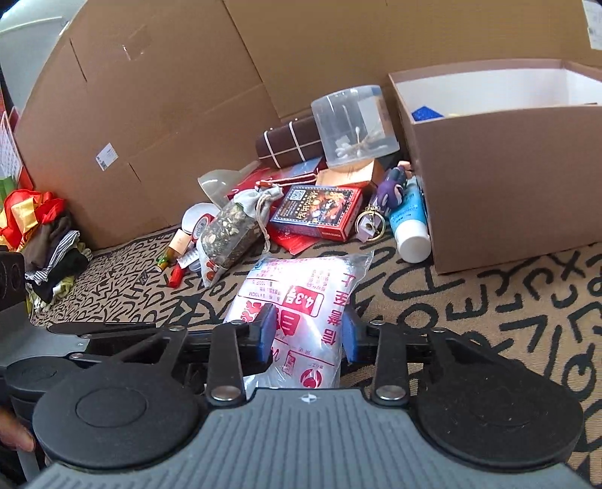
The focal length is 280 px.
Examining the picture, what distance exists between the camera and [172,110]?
0.41 metres

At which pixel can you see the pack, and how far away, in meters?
(301,296), 0.145 meters

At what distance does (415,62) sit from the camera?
1.010ft

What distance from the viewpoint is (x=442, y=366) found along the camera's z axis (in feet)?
0.21

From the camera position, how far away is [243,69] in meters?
0.36

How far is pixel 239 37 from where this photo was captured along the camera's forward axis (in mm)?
329

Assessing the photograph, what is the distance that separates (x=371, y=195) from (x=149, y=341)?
269 mm

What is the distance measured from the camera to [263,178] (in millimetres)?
404

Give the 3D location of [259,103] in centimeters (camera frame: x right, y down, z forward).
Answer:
(-7.8, -21.8, 39.6)

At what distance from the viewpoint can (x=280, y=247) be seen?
0.32 m

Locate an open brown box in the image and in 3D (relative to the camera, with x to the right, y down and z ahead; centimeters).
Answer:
(507,180), at (12.2, -3.9, 13.9)

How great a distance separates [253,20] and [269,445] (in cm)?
45.3

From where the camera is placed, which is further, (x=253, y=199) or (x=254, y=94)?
(x=254, y=94)

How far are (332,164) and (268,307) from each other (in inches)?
8.90

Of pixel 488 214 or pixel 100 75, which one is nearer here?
pixel 488 214

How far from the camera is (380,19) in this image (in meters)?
0.28

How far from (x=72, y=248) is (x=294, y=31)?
0.82m

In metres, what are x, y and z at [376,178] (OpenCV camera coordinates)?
(0.072, -0.070, 0.291)

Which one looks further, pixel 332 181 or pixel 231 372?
pixel 332 181
